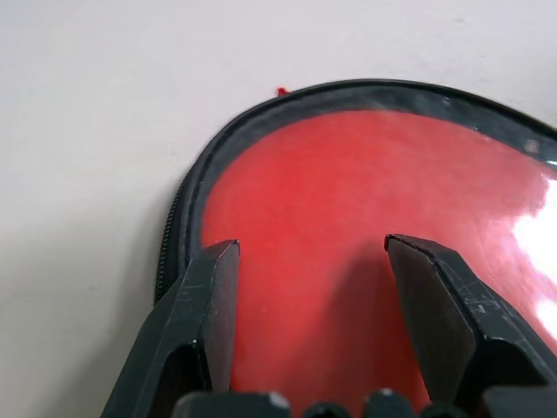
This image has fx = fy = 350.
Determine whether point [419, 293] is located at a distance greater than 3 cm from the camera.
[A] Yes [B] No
[A]

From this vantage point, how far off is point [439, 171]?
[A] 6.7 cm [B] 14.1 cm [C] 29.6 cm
[B]

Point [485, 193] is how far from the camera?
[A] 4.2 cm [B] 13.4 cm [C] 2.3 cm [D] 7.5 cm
[B]

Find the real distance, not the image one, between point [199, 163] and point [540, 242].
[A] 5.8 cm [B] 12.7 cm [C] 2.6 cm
[B]

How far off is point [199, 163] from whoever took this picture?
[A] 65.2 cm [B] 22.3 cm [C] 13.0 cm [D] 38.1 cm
[C]

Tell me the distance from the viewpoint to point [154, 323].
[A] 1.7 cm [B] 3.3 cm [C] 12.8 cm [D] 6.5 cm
[D]

